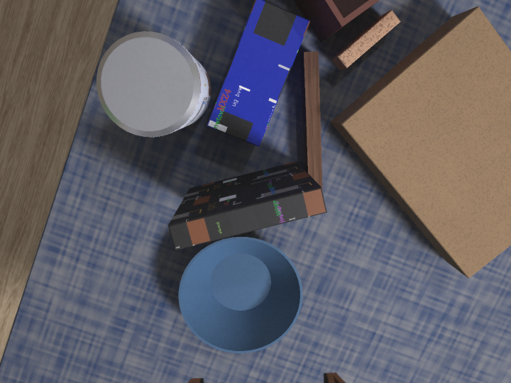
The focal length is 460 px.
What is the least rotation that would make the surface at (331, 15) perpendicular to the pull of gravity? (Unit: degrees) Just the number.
89
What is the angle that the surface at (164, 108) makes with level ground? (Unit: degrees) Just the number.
0
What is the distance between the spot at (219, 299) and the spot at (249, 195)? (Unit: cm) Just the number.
15.9
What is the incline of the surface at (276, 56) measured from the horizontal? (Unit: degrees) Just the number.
0
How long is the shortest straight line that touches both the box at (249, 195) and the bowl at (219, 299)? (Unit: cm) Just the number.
2.8
